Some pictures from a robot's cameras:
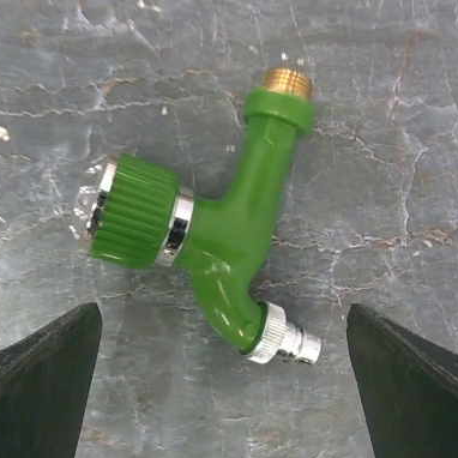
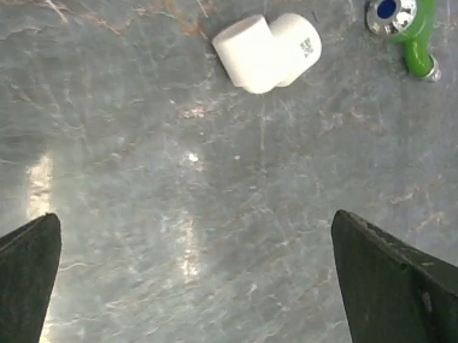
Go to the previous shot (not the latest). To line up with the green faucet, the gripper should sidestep left.
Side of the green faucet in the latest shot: right.
